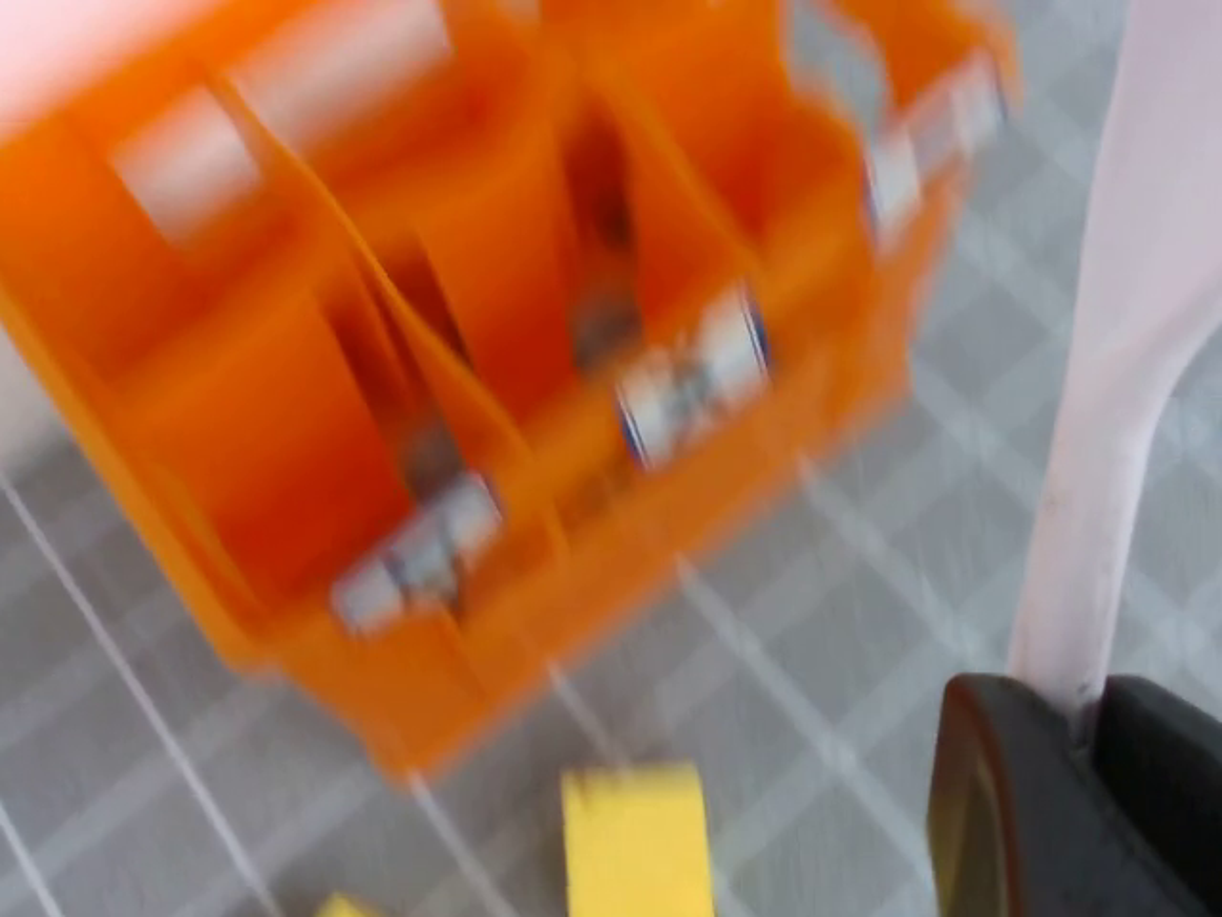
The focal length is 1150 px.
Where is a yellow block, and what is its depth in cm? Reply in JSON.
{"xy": [634, 826], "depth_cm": 29.3}
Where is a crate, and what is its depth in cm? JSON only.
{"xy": [413, 304], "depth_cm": 30.5}
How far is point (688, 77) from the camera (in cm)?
32.1
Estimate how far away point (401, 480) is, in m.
0.360
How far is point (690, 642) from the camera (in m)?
0.347
